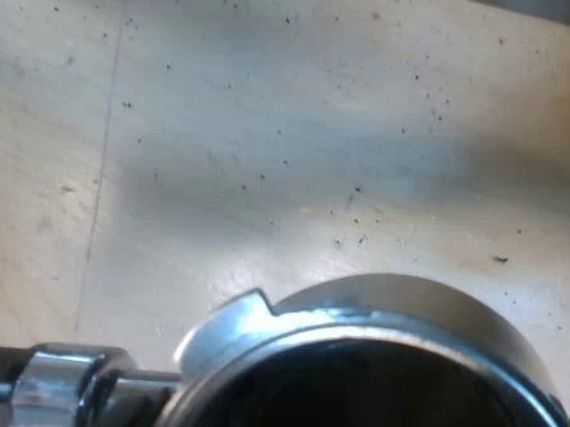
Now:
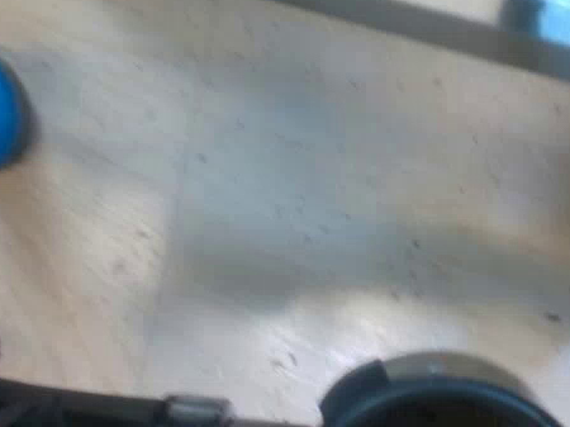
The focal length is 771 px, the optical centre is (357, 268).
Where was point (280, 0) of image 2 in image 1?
out of view
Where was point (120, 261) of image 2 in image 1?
[46, 218]
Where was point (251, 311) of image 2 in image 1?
[188, 266]
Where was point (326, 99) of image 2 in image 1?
[257, 36]
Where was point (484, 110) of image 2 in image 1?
[424, 44]
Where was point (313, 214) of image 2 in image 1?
[249, 161]
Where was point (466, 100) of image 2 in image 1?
[405, 34]
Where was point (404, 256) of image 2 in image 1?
[346, 202]
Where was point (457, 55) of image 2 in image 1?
out of view
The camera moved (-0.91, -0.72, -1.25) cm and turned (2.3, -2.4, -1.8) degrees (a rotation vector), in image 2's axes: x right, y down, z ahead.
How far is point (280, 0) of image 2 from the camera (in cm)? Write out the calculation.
Same point in image 1: out of view, so can't triangulate
Depth by eye ≈ 26.8 cm
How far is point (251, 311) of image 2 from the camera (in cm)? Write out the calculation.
Same point in image 1: (188, 266)
Lens distortion: small
Without the rotation = (188, 266) rotated by (-2.3, 2.4, 1.8) degrees = (221, 292)
Parallax in x = 221 − 251 = -30 px
Pixels from centre = 221 − 357 = -136 px
Depth = (focal length × move right − pixels from centre × move ahead) / parallax = (771 × (-0.91) − (-136) × (-1.25)) / (-30) = (-701.61 − 170) / (-30) = -871.61 / (-30) = 29.1 cm
